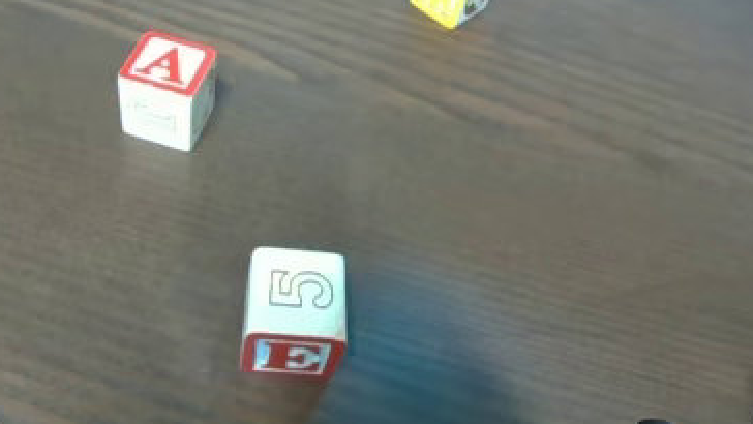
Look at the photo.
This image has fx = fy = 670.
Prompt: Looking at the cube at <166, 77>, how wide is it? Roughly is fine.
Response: 0.04 meters

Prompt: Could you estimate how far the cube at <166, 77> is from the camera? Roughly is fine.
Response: 0.25 meters

